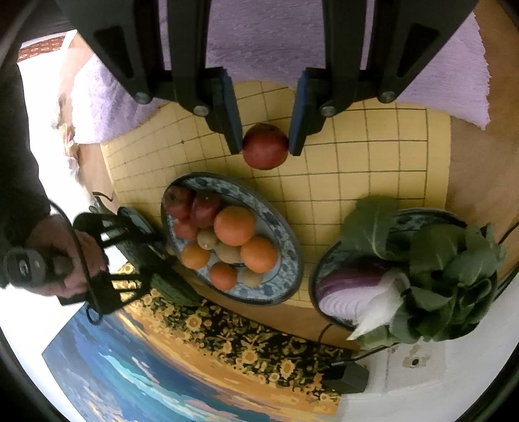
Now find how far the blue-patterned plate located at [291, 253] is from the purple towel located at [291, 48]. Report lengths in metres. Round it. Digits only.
0.17
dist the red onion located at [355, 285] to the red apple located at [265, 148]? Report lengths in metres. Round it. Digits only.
0.11
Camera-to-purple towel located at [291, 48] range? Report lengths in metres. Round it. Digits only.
0.10
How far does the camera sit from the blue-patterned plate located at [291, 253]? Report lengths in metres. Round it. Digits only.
0.18
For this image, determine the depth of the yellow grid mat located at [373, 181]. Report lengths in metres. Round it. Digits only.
0.13
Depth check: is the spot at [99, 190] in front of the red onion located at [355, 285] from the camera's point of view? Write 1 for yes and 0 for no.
0
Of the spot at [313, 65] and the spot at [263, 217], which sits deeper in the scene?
spot at [263, 217]
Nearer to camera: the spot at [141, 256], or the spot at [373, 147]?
spot at [373, 147]
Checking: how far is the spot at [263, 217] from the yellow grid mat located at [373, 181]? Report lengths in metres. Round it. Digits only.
0.10
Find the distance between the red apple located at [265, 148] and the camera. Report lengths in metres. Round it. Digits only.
0.12
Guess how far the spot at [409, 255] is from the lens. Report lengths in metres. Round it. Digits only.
0.10
